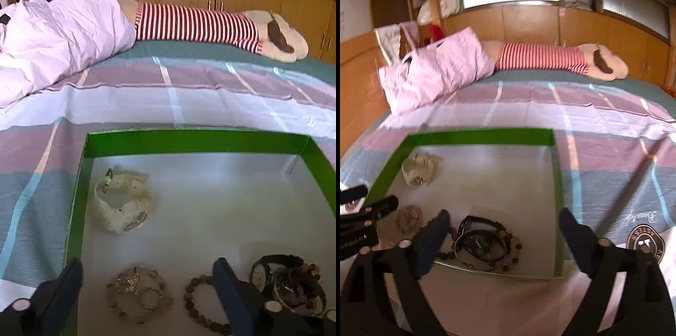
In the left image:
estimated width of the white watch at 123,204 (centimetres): 6
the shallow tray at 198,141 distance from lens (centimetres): 24
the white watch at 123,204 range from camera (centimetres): 21
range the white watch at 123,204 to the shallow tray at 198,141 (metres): 0.11
